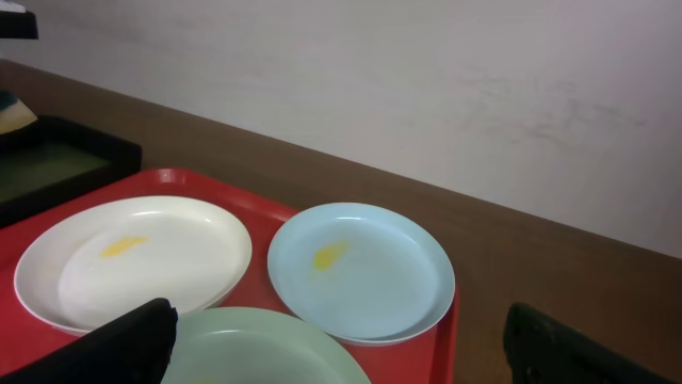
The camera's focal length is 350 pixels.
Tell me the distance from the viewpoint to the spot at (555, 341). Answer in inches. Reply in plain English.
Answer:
From the lens, the spot at (555, 341) is about 2.9 inches away.
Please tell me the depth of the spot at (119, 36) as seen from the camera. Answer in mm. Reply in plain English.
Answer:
The range from the camera to the spot at (119, 36) is 700 millimetres.
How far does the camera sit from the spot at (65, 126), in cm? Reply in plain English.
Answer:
Measured from the camera, the spot at (65, 126) is 48.7 centimetres away.
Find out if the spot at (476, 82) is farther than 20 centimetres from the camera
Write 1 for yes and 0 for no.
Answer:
1
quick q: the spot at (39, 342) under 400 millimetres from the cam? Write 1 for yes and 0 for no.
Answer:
1
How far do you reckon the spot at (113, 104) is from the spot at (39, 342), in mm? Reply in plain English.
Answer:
The spot at (113, 104) and the spot at (39, 342) are 585 millimetres apart.
